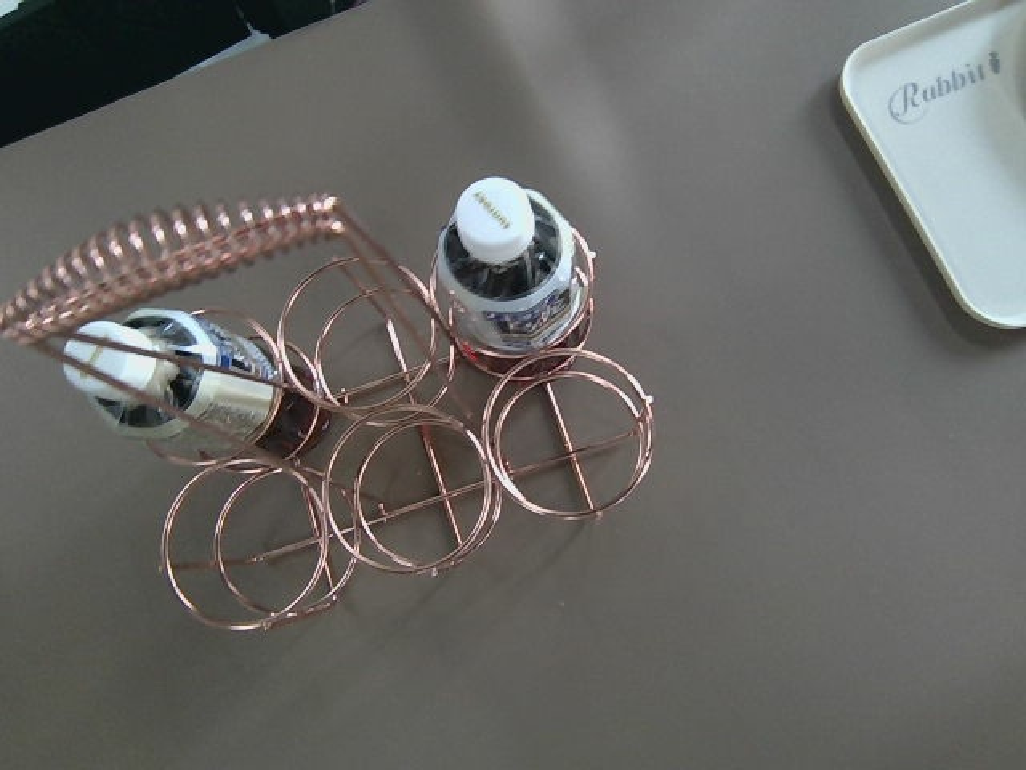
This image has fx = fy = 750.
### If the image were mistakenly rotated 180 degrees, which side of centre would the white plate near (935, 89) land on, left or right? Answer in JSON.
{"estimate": "left"}

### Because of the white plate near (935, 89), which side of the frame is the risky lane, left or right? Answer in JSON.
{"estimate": "right"}

